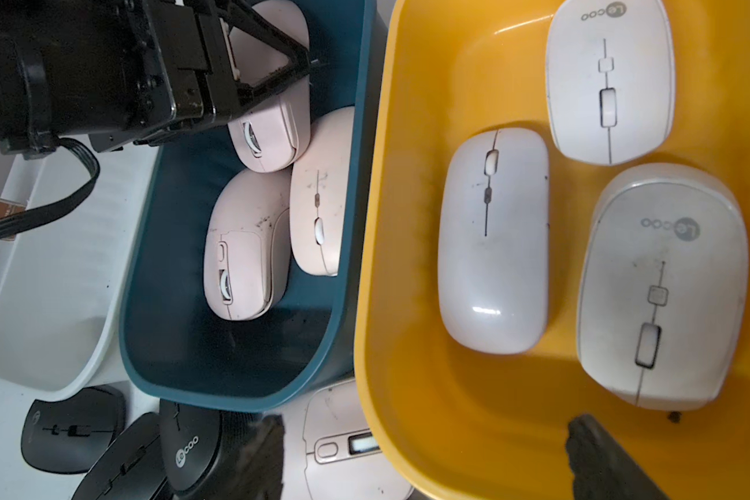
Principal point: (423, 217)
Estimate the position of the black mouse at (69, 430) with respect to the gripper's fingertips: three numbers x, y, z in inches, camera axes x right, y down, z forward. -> (-10.5, 4.0, 7.7)
